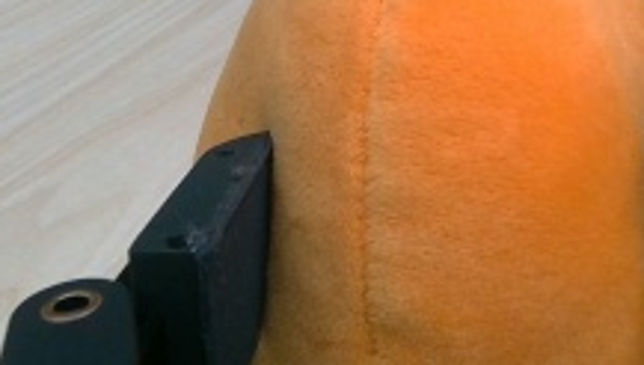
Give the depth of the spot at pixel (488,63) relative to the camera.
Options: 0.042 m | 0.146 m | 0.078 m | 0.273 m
0.078 m
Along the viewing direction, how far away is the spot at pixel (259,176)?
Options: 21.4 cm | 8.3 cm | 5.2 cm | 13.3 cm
8.3 cm
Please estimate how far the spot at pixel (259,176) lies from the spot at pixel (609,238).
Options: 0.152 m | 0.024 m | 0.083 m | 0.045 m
0.045 m
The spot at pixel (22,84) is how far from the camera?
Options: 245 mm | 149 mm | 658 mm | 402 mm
245 mm
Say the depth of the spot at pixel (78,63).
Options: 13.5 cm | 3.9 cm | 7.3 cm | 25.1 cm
25.1 cm
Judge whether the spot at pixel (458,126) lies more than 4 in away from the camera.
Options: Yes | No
No
